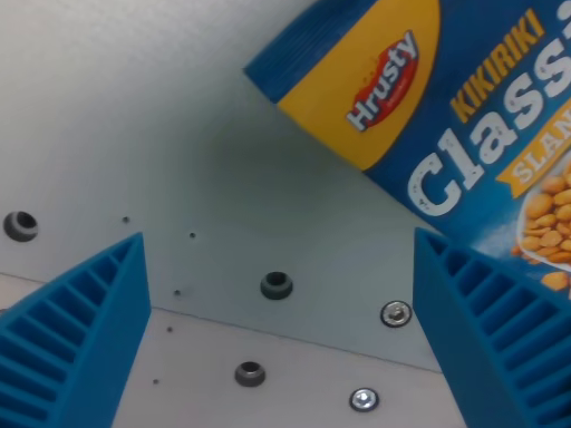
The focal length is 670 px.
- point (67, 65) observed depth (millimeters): 323
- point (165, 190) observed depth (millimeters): 349
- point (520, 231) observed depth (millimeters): 333
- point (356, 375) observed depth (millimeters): 398
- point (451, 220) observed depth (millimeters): 329
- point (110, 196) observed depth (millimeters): 350
